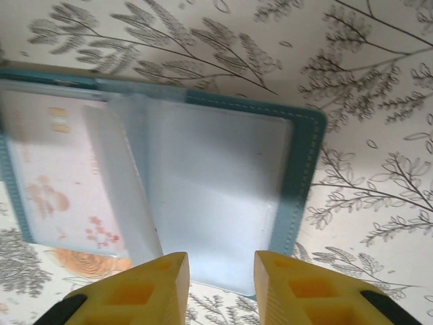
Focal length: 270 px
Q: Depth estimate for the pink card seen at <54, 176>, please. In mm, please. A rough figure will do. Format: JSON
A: {"value_mm": 141}
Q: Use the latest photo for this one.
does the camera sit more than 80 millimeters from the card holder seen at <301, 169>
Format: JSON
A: {"value": true}
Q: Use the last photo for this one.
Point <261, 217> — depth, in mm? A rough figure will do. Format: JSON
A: {"value_mm": 137}
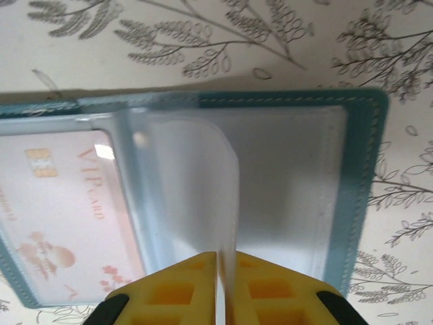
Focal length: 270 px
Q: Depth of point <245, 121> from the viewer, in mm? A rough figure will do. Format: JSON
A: {"value_mm": 96}
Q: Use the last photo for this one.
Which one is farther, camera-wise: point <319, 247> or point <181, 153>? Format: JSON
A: {"value": "point <319, 247>"}
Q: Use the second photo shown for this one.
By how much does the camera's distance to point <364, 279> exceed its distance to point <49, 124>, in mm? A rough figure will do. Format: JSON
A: {"value_mm": 37}
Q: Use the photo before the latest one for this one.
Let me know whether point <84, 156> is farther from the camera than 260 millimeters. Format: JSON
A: {"value": false}
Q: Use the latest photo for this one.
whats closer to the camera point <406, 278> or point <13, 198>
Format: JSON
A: {"value": "point <13, 198>"}
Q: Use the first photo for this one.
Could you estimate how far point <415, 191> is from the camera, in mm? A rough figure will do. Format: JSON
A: {"value_mm": 124}
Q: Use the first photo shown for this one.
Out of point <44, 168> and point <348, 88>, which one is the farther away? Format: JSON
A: {"value": "point <44, 168>"}
